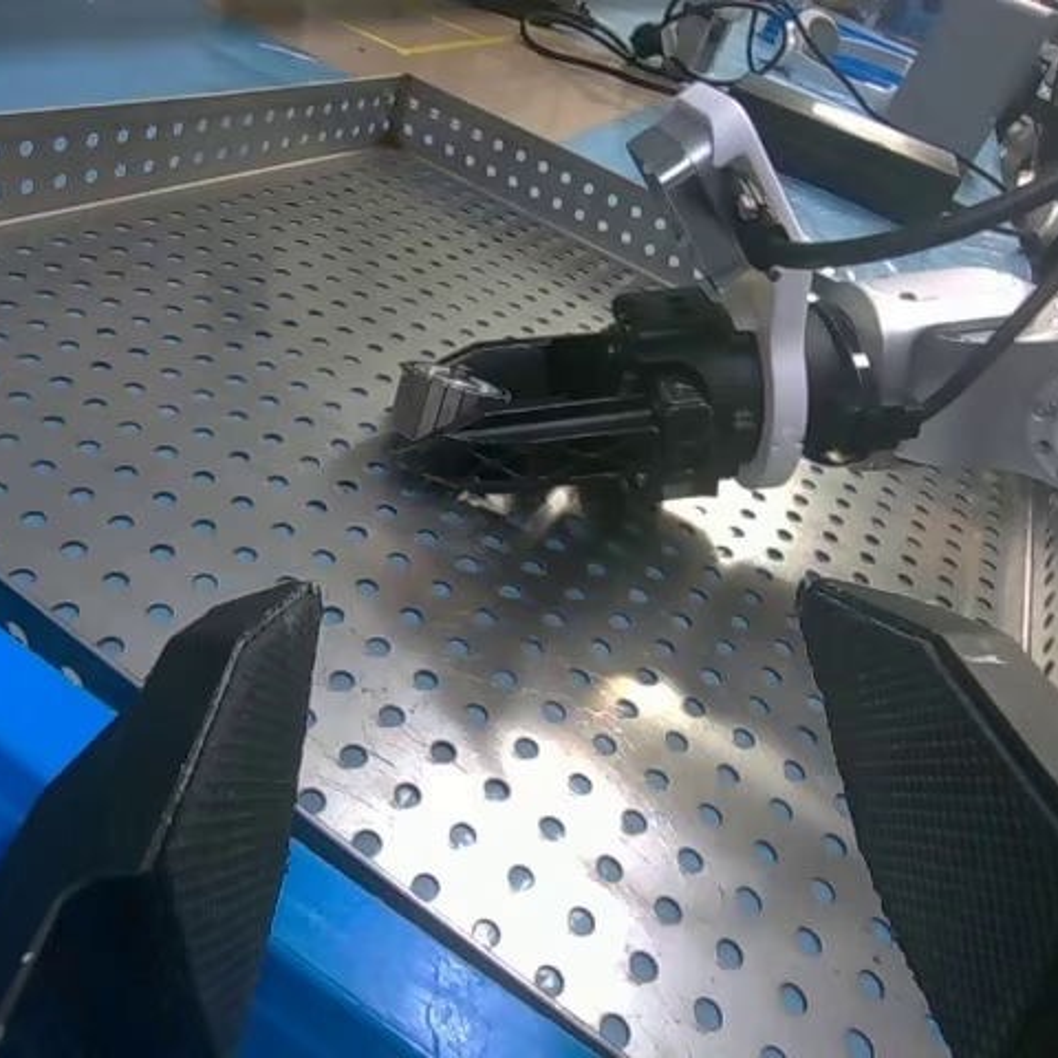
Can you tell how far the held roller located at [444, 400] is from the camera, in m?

roughly 0.263 m

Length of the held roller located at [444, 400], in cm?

roughly 3.8 cm

